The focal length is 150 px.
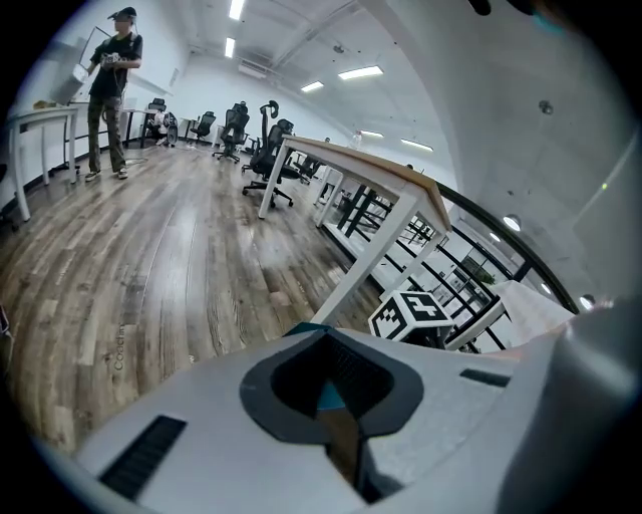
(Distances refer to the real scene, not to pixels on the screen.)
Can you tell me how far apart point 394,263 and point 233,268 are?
50.10 inches

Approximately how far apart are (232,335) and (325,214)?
1.522 meters

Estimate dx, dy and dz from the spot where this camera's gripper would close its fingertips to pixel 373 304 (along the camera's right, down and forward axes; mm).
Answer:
(386, 333, 1001)

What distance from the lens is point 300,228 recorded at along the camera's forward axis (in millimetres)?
1595

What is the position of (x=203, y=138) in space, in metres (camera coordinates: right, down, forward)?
(-4.085, -3.997, 3.561)

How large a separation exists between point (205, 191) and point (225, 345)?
5.219ft

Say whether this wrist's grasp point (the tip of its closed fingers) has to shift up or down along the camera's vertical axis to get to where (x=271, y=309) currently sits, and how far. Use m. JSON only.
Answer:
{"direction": "down", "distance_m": 0.217}

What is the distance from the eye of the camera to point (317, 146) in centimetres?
68.0

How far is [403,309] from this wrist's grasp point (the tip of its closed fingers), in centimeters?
10.7

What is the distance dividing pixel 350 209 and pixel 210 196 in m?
1.533

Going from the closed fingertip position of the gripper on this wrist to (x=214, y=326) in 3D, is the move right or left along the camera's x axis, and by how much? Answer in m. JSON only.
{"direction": "left", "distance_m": 0.449}

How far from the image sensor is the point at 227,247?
878mm

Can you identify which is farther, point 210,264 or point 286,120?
point 286,120

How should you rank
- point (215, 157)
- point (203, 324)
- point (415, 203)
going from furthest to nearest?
point (215, 157) → point (203, 324) → point (415, 203)

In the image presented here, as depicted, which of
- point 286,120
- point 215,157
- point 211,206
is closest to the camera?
point 211,206

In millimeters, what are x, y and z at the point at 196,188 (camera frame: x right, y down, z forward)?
(-1371, -723, 1275)

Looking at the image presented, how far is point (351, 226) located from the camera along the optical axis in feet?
5.492

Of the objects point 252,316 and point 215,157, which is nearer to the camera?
point 252,316

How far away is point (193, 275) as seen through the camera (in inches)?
24.22

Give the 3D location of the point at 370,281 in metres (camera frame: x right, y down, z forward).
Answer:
(0.447, 0.250, 1.371)

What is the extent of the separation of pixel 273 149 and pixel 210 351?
2960 millimetres

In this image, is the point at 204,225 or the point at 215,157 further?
the point at 215,157

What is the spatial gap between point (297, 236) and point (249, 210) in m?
0.565

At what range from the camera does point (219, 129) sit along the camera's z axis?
3433mm

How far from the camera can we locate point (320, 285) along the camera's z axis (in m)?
1.013

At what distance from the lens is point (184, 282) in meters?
0.562

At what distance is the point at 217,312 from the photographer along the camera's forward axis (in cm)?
55.3
